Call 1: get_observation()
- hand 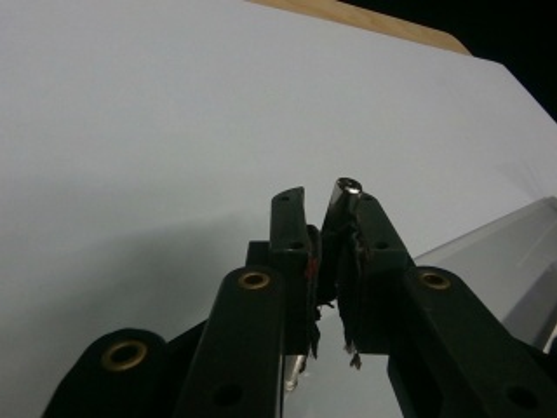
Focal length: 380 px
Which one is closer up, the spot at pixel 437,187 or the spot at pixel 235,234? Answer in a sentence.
In the comparison between the spot at pixel 437,187 and the spot at pixel 235,234, the closer to the camera is the spot at pixel 235,234.
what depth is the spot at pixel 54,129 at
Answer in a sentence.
Along the camera's viewing axis, the spot at pixel 54,129 is 130 mm out.
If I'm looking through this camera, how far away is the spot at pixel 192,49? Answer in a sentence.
The distance between the lens and the spot at pixel 192,49 is 194 mm.
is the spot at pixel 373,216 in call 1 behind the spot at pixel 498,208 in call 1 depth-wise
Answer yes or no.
no
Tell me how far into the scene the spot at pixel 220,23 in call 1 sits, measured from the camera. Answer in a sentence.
From where the picture was taken, the spot at pixel 220,23 in call 1 is about 221 mm away.
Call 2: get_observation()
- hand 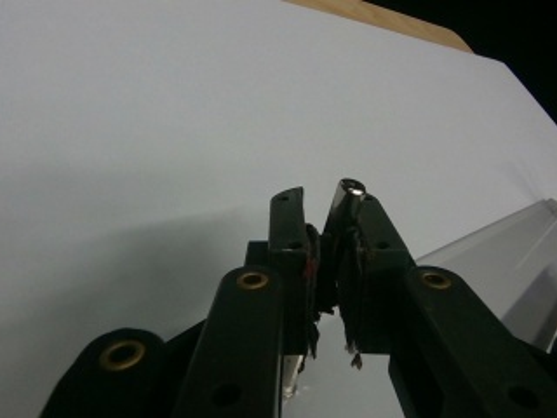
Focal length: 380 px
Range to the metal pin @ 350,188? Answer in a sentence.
The distance between the lens and the metal pin @ 350,188 is 95 mm.
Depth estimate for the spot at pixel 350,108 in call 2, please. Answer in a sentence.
The range from the camera to the spot at pixel 350,108 in call 2 is 231 mm.
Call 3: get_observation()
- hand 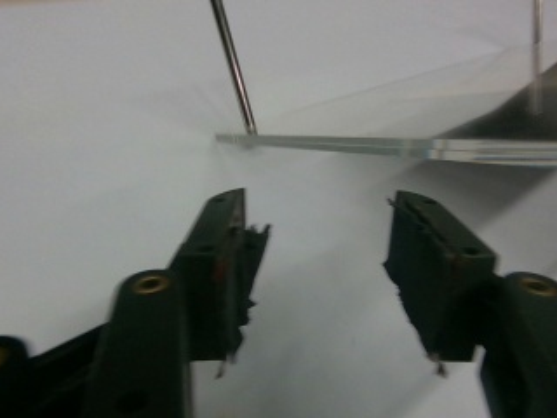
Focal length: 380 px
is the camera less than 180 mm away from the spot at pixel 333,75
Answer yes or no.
no
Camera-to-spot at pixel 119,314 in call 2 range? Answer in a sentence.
The image puts the spot at pixel 119,314 in call 2 at a depth of 104 mm.
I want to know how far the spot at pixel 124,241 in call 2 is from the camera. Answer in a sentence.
Measured from the camera, the spot at pixel 124,241 in call 2 is 116 mm away.
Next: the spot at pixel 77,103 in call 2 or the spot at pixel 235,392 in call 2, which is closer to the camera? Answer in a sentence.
Between the spot at pixel 235,392 in call 2 and the spot at pixel 77,103 in call 2, the nearer to the camera turns out to be the spot at pixel 235,392 in call 2.
